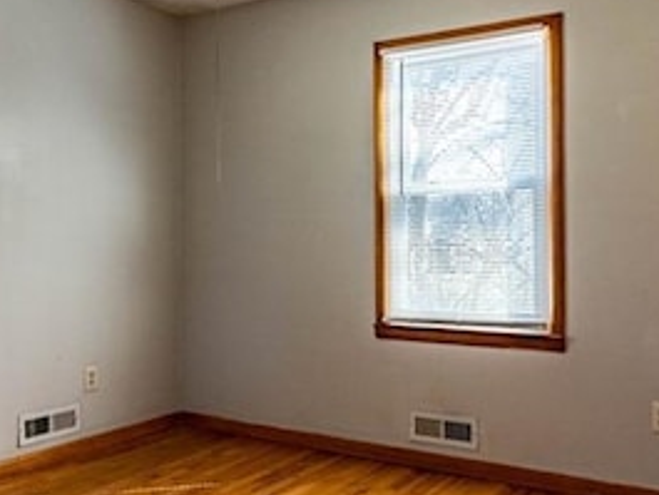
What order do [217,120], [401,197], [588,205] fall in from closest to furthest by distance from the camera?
1. [588,205]
2. [401,197]
3. [217,120]

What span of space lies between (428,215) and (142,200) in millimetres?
1804

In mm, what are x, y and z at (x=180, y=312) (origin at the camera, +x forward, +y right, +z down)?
(4650, -954, 419)

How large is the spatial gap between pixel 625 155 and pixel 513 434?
1.40 m

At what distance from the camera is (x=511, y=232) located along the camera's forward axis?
11.4ft

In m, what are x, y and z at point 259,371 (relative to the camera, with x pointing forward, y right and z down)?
(4.31, -0.41, 0.75)

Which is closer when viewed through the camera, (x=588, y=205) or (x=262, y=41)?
(x=588, y=205)

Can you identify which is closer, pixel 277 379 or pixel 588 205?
pixel 588 205

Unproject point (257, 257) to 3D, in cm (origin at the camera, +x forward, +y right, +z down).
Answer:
(432, -43, 6)

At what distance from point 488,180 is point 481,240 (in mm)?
299

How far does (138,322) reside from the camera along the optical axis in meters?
4.38

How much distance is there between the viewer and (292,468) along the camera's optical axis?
373cm

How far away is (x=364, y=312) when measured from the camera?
3.92 m

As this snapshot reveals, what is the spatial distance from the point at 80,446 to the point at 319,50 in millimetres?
2573

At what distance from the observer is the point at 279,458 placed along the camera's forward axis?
3904 millimetres

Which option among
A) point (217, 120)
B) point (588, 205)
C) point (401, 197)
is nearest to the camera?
point (588, 205)

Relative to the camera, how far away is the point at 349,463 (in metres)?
3.80

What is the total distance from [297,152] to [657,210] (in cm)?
199

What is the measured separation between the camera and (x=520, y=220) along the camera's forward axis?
3.44m

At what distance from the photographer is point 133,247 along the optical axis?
14.3ft

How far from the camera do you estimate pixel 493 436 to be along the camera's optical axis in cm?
348

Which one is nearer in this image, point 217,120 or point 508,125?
point 508,125

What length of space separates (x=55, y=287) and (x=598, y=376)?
2.81 metres
